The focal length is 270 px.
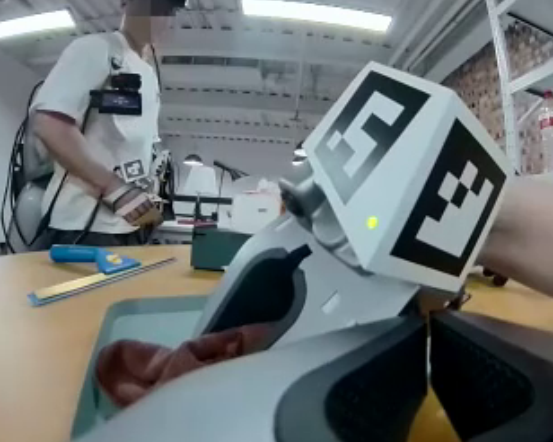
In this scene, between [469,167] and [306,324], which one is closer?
[469,167]

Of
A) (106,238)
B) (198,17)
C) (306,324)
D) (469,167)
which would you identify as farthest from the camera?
(198,17)

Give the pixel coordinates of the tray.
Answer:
(148, 324)

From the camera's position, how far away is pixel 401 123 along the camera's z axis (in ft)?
0.272

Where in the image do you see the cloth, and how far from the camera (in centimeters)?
(160,365), 14.9 centimeters

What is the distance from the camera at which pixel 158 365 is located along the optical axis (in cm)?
15.0

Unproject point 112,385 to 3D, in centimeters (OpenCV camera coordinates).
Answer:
(-9.7, 9.5, 14.1)

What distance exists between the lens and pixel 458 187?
8.1 centimetres

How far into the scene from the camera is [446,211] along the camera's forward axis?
0.083 metres

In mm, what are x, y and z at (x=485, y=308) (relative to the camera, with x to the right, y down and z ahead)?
(278, 130, 300)

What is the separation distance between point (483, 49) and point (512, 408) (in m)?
3.042

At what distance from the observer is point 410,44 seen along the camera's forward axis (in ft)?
7.967

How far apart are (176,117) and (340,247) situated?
5.366m

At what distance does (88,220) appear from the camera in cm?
76.2

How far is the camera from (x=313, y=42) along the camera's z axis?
2.902 meters

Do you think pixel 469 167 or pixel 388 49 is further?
pixel 388 49

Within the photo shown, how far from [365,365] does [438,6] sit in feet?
9.157

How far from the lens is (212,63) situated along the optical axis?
3555 millimetres

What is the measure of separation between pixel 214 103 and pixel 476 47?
393.9cm
